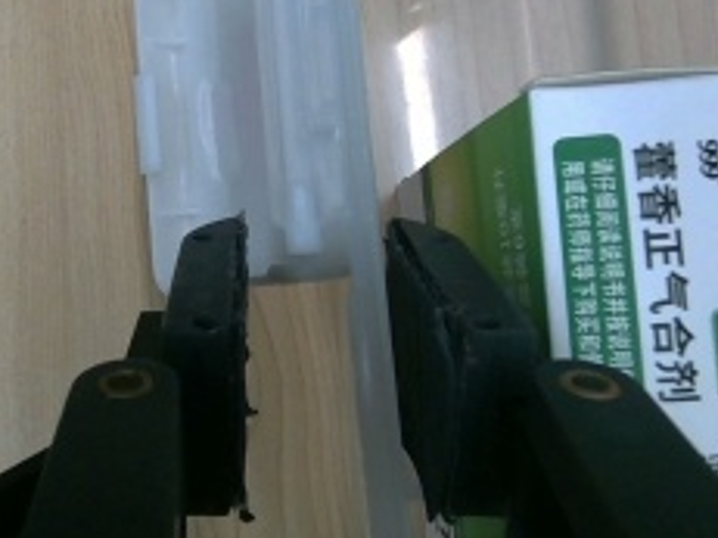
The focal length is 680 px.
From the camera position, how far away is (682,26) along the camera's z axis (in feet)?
0.643

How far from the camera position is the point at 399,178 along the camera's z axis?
0.186 meters

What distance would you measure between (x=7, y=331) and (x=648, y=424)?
15.9 cm

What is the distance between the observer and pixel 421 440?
0.087 meters

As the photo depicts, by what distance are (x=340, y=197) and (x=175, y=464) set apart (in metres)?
0.037

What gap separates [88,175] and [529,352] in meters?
0.140

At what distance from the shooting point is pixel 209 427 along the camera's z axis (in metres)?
0.077

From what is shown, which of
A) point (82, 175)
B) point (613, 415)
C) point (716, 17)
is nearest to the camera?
point (613, 415)

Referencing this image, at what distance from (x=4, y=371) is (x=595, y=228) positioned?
151 millimetres

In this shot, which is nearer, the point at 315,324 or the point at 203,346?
the point at 203,346

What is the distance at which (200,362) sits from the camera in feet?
0.245

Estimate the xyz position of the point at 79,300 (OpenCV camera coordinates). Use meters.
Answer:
(-0.075, 0.009, 0.174)

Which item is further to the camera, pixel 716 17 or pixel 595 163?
pixel 716 17

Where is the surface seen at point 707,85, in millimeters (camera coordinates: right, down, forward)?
(46, -25, 96)

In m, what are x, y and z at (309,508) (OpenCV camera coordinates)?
(-0.014, 0.063, 0.181)

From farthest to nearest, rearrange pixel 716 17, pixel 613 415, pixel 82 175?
pixel 716 17, pixel 82 175, pixel 613 415

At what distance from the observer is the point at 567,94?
0.310 ft

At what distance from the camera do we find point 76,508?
0.171 feet

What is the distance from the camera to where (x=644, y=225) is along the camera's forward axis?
0.097 m

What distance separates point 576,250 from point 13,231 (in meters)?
0.144

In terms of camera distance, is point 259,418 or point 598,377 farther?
point 259,418

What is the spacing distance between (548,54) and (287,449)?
0.420 ft

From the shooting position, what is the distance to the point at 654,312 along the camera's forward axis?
9.8 centimetres
